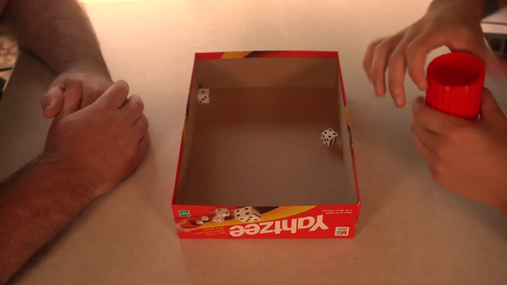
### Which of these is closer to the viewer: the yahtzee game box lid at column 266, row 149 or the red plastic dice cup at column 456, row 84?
red plastic dice cup

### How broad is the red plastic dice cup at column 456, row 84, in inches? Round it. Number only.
3

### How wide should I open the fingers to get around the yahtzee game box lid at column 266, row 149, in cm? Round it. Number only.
23

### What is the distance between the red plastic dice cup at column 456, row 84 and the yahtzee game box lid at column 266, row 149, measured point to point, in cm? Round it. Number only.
27

